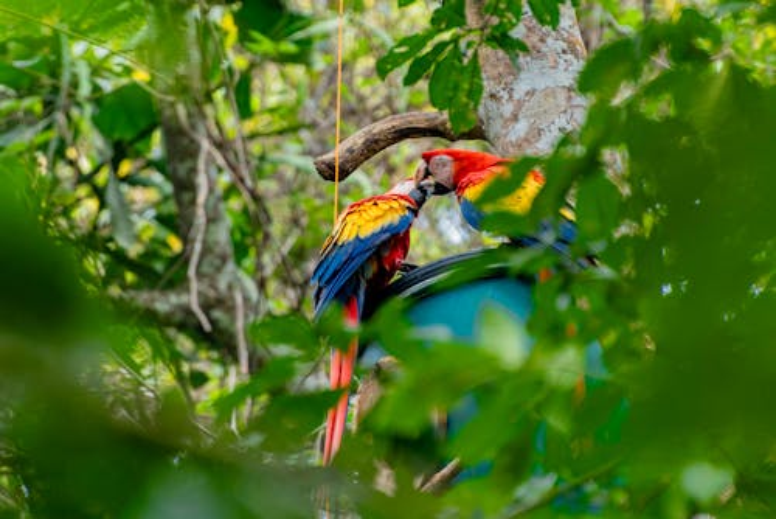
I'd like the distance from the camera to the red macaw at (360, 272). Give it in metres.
4.24
